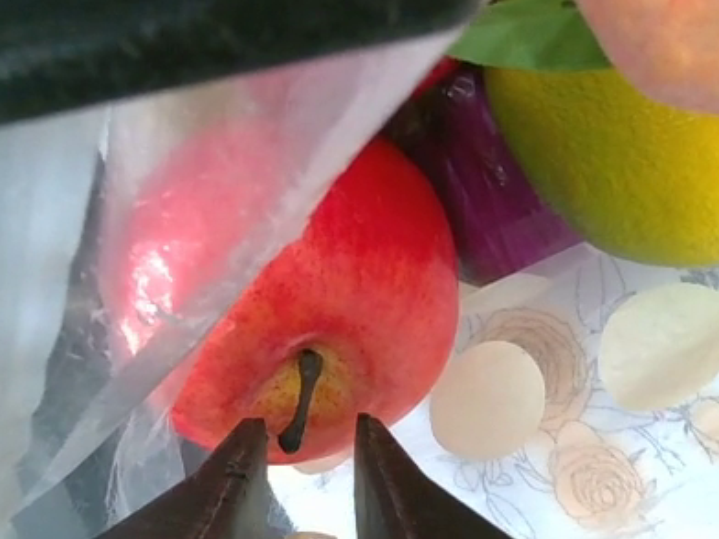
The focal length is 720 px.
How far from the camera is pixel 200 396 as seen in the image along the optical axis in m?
0.154

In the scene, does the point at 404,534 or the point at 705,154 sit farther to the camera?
the point at 705,154

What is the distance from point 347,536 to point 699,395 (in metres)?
0.132

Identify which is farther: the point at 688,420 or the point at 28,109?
the point at 688,420

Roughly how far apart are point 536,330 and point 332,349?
8.6 cm

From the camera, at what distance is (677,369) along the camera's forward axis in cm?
20.3

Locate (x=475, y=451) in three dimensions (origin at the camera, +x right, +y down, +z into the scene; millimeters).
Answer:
(38, 60, 234)

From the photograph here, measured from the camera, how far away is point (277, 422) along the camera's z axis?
0.163 metres

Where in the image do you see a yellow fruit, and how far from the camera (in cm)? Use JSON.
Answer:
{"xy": [664, 132], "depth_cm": 12.7}

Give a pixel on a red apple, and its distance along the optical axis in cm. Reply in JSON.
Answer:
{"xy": [316, 288], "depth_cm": 15.2}

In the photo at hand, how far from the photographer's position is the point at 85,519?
33.2 centimetres

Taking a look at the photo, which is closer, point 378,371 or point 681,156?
point 681,156

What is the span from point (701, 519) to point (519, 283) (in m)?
0.084

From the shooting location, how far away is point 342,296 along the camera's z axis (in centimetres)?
15.5

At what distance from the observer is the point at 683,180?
0.131 m

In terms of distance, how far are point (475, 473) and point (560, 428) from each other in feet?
0.108

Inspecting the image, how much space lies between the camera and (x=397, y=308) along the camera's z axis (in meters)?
0.164

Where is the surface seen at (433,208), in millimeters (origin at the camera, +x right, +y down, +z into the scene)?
(18, -14, 177)

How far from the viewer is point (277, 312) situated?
150 mm
